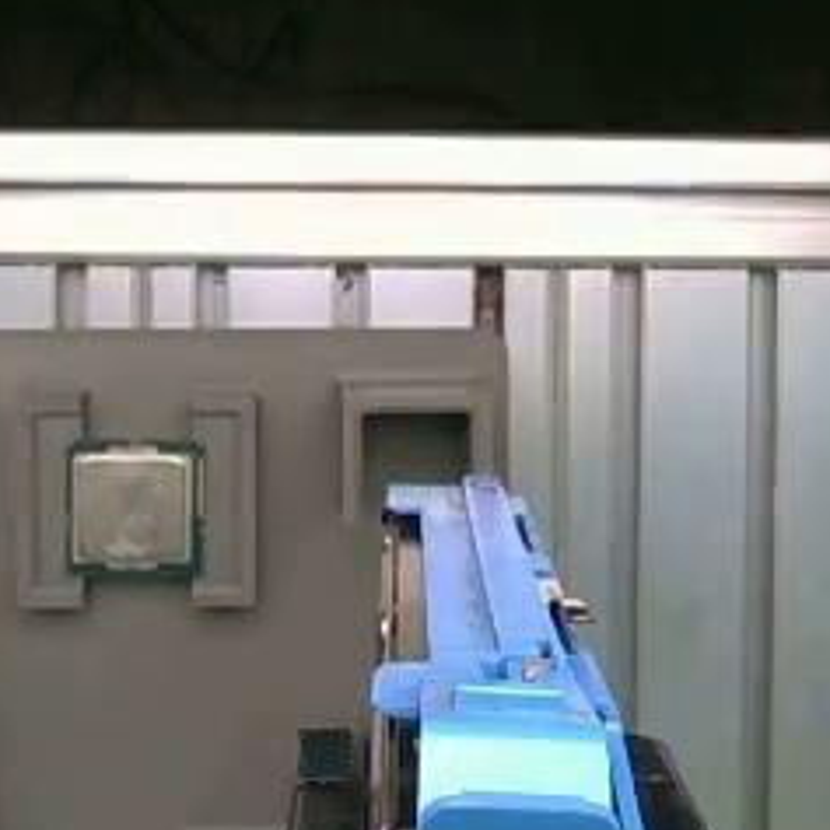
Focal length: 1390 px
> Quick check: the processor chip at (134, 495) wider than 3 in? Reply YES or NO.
NO
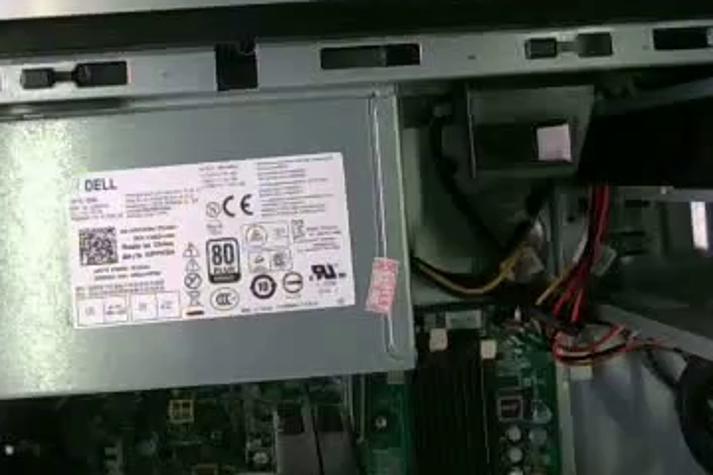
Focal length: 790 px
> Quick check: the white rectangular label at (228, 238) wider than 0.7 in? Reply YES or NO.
YES
